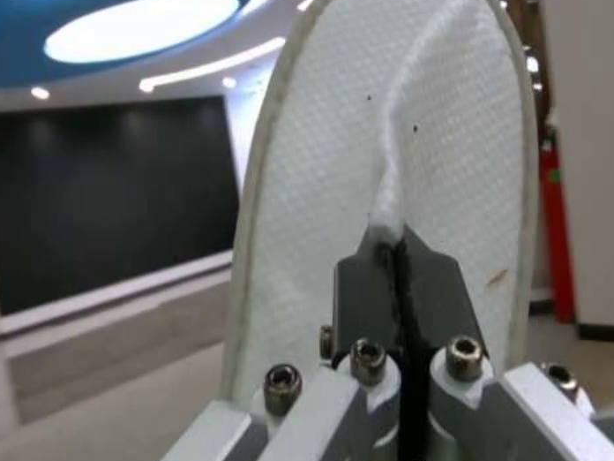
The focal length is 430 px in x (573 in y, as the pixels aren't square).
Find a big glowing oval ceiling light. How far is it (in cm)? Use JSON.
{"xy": [140, 23], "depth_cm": 500.4}
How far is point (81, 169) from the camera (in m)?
5.746
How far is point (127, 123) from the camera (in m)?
5.788
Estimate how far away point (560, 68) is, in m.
1.552
